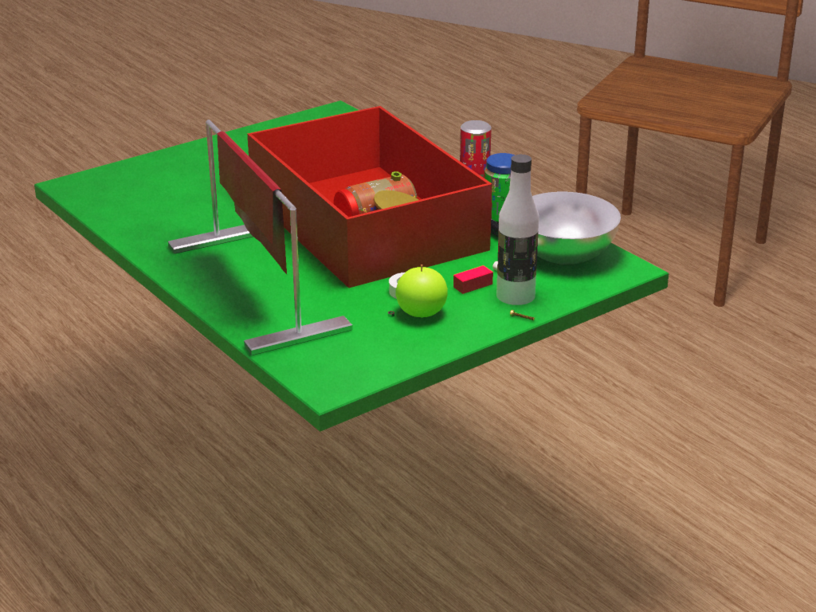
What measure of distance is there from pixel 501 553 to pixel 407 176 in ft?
2.459

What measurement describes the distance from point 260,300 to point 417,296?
258mm

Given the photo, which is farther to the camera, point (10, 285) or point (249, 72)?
point (249, 72)

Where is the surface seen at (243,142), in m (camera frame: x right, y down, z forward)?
(-0.314, -0.313, 2.742)

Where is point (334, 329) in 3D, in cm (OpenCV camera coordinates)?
(-10.9, 3.5, 211.5)

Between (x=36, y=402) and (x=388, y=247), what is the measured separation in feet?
4.164

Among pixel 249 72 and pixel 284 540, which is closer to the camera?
pixel 284 540

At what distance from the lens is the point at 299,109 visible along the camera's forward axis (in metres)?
4.676

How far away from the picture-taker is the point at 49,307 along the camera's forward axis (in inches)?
139.92

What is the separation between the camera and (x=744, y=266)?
3.735 metres

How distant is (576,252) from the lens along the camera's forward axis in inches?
88.66

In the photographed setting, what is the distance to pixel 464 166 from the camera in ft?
7.712

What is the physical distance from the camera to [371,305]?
7.206 ft

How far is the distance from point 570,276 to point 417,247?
0.811 feet

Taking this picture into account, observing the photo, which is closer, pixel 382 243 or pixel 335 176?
pixel 382 243

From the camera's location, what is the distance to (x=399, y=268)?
2.277m

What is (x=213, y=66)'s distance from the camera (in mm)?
5022

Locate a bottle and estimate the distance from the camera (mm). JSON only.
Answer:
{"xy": [518, 237], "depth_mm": 2140}
